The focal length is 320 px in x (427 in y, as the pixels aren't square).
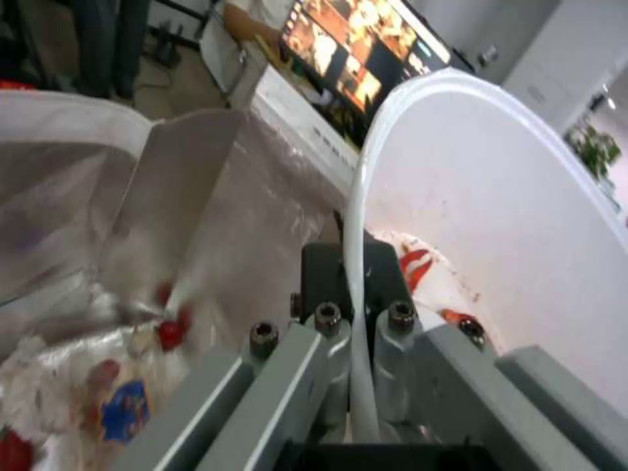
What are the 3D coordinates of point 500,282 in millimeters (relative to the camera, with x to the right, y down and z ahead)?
(132, 25, 223)

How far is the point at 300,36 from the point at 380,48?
310 millimetres

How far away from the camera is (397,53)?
1.218m

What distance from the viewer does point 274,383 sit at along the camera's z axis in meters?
0.073

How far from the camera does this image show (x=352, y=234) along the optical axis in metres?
0.121

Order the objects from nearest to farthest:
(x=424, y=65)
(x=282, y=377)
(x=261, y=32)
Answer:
(x=282, y=377), (x=424, y=65), (x=261, y=32)

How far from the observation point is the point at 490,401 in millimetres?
66

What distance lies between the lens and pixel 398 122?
0.170 m

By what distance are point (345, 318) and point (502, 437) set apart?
50 mm

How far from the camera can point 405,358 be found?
90 millimetres

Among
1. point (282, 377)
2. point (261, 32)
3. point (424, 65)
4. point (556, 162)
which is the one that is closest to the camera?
point (282, 377)

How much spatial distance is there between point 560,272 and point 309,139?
19.4 cm

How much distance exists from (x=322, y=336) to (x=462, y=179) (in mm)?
163

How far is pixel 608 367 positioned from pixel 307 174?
0.226 meters

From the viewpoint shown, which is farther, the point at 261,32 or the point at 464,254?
the point at 261,32

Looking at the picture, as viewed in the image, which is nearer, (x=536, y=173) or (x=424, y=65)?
(x=536, y=173)

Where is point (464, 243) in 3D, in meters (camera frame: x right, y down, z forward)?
(0.107, 0.004, 0.224)

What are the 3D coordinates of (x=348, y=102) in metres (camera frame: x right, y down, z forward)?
(0.144, -0.401, 1.279)

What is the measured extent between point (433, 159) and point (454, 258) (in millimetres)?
61

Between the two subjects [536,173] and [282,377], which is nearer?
[282,377]

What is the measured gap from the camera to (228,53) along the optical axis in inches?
69.23

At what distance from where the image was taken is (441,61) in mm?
1215

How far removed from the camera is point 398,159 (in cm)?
19.3
